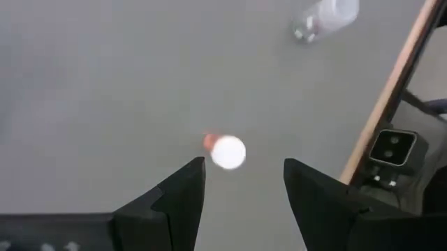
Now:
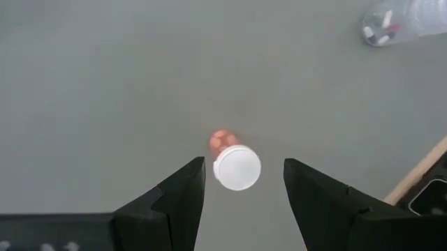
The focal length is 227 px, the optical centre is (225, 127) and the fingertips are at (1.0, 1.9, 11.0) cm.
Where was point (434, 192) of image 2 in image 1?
[384, 137]
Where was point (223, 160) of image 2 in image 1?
[215, 148]
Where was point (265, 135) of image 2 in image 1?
[244, 128]
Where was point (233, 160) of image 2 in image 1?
[222, 147]
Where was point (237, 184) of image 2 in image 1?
[230, 163]
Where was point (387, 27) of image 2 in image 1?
[311, 28]
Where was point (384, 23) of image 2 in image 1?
[308, 25]
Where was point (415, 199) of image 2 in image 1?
[373, 148]
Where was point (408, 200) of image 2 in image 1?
[369, 150]
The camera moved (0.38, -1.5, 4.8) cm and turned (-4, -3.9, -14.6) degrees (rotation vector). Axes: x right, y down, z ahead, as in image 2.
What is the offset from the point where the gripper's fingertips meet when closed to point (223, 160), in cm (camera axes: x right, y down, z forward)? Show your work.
In image 1: (215, 148)
Lens distortion: small
With the camera's turn undone = (215, 148) rotated by (4, 3.9, 14.6) degrees = (227, 131)
Shift in y = 131 − 160 = -29 px
Pixels from centre = 131 − 127 = 4 px
Depth = (focal length × move down − pixels from centre × move ahead) / shift = (227 × (-1.5) − 4 × 4.8) / (-29) = (-340.5 − 19.2) / (-29) = -359.7 / (-29) = 12.4 cm
Right of the camera = (x − centre x) × depth / focal length = (223 − 225) × 12.4 / 227 = -0.1 cm
Down from the camera = (y − centre y) × depth / focal length = (160 − 127) × 12.4 / 227 = 1.8 cm
From the fingertips = (right, down, depth) − fingertips = (-0.1, 1.8, 12.4) − (1.0, 1.9, 11.0) = (-1.1, -0.1, 1.4) cm
Would the fingertips close on that exact spot? maybe
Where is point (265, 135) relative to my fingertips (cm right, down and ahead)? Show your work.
In image 1: (244, 128)
Lens distortion: small
With the camera's turn undone = (244, 128) rotated by (4, 3.9, 14.6) degrees = (261, 119)
Shift in y = 119 − 135 = -16 px
Pixels from centre = 119 − 127 = -8 px
Depth = (focal length × move down − pixels from centre × move ahead) / shift = (227 × (-1.5) − (-8) × 4.8) / (-16) = (-340.5 − (-38.4)) / (-16) = -302.1 / (-16) = 18.9 cm
Right of the camera = (x − centre x) × depth / focal length = (265 − 225) × 18.9 / 227 = 3.3 cm
Down from the camera = (y − centre y) × depth / focal length = (135 − 127) × 18.9 / 227 = 0.7 cm
From the fingertips = (right, down, depth) − fingertips = (3.3, 0.7, 18.9) − (1.0, 1.9, 11.0) = (2.3, -1.2, 7.9) cm
Would the fingertips close on that exact spot? no
